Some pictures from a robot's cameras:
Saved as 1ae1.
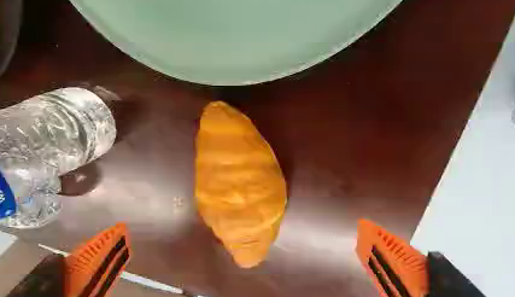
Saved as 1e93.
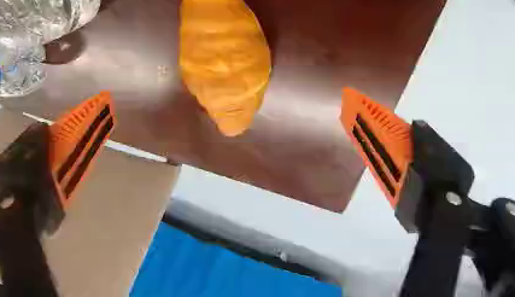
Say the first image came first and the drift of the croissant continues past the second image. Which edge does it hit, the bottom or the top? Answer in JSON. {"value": "the top"}
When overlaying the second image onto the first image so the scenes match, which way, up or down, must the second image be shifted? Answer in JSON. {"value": "down"}
